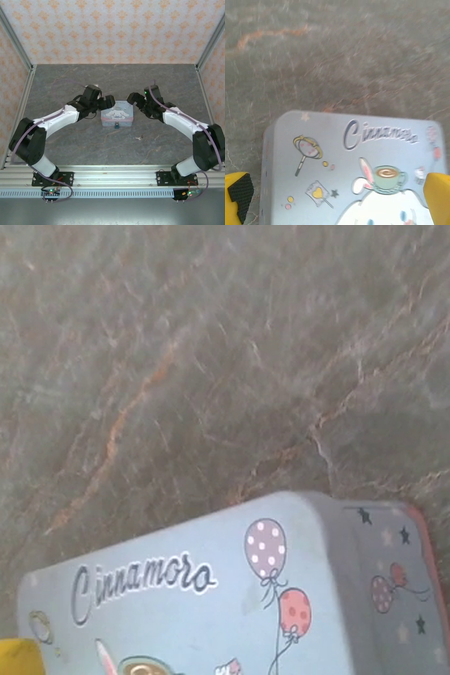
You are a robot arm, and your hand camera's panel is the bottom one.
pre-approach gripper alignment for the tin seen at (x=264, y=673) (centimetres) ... 0.9 left and 4.2 down
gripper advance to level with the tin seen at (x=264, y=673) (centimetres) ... 3.6
